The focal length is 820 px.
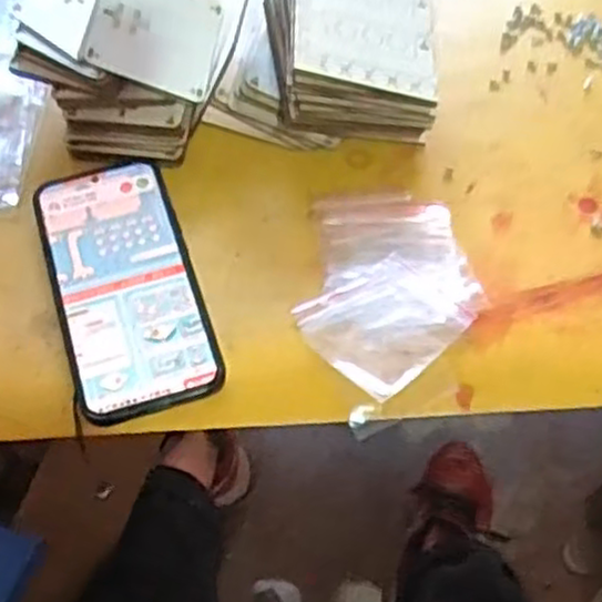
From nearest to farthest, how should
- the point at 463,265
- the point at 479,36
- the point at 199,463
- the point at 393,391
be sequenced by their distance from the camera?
1. the point at 393,391
2. the point at 463,265
3. the point at 479,36
4. the point at 199,463

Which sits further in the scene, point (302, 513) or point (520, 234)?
point (302, 513)

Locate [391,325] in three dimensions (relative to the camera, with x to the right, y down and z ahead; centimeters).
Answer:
(4.9, 1.4, 44.6)

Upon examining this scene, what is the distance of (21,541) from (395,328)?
0.470 metres

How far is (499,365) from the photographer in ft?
1.448

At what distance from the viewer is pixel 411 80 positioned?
49.2 centimetres

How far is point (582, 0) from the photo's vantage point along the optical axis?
24.55 inches

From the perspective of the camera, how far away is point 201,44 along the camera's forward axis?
505mm

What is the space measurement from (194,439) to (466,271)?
0.635 metres

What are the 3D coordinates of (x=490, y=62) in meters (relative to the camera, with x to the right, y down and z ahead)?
(0.128, -0.161, 0.576)

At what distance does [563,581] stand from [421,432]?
10.93 inches

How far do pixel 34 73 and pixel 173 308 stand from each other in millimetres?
179

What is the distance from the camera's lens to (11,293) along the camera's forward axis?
452mm

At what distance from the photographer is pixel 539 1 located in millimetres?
618

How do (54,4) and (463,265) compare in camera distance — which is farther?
(54,4)

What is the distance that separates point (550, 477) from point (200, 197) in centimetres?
84.5

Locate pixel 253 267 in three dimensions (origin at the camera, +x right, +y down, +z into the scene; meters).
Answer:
(-0.028, -0.019, 0.472)

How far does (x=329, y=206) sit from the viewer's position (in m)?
0.488

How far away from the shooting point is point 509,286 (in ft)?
1.537

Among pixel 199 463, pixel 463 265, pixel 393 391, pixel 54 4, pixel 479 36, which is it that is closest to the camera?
pixel 393 391

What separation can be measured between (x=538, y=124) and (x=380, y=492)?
73.9 cm

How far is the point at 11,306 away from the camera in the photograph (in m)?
0.448

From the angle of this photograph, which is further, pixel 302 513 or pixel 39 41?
pixel 302 513
